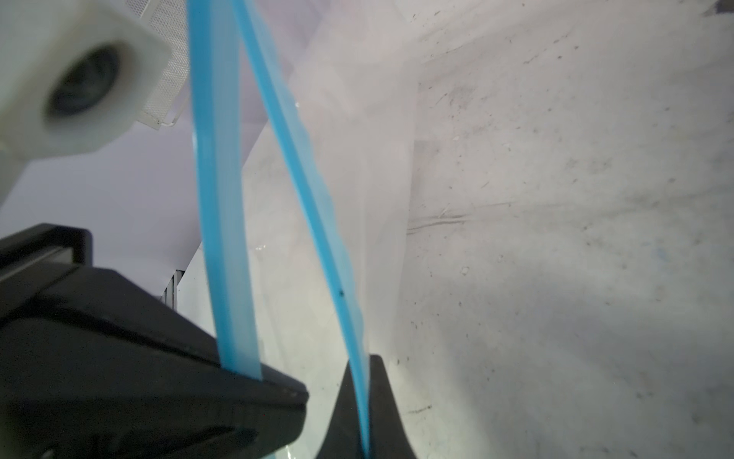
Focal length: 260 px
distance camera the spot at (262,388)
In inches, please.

3

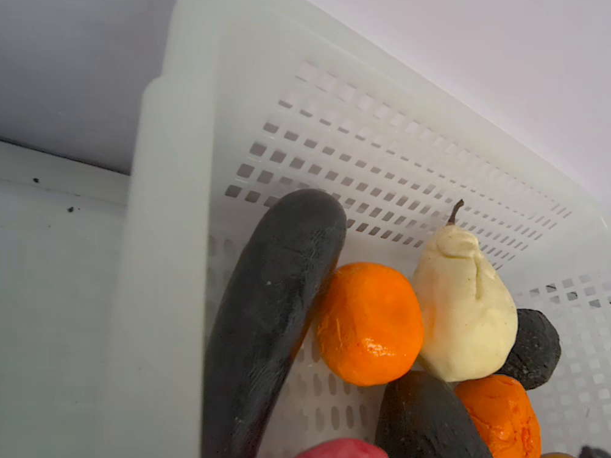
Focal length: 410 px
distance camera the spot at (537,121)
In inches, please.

8

